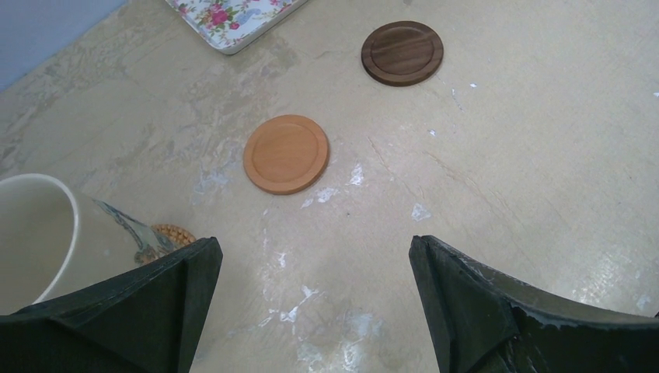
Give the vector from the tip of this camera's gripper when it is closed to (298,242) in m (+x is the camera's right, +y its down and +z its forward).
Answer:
(-0.026, 0.024, 0.165)

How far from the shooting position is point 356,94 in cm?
36.5

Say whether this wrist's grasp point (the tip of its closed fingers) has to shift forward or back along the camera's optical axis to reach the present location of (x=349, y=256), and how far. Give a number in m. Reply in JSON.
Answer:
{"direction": "forward", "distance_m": 0.153}

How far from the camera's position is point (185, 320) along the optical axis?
0.115 meters

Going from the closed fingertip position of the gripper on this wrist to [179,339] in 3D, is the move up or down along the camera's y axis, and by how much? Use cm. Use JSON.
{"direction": "down", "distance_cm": 2.5}

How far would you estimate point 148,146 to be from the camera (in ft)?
1.254

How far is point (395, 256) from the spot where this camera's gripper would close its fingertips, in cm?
16.2

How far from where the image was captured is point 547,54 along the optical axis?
348 mm

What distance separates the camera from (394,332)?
272mm

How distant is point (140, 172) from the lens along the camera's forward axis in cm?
37.0

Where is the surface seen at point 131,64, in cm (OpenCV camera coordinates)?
(-26.8, -16.5, 43.8)

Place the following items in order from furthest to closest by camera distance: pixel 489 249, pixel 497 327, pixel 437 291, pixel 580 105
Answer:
pixel 580 105, pixel 489 249, pixel 437 291, pixel 497 327

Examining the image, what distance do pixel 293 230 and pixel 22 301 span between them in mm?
198

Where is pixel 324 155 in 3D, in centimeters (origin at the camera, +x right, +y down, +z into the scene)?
(-1.0, -3.5, 33.5)

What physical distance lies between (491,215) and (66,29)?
62.9cm

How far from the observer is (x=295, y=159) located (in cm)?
33.9

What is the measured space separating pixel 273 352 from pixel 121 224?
0.514 ft

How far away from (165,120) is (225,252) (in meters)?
0.186

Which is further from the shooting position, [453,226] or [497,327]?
[453,226]

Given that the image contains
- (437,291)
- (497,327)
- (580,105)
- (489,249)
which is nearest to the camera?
(497,327)

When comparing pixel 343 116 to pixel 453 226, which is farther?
pixel 343 116

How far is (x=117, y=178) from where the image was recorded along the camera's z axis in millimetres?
372

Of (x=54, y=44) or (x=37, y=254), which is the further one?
(x=54, y=44)

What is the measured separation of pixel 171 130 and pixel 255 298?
0.221m

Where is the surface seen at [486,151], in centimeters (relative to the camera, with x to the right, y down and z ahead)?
(14.5, -3.6, 31.8)

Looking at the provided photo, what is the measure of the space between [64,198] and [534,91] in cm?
40.6

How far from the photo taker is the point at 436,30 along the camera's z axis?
38.1cm
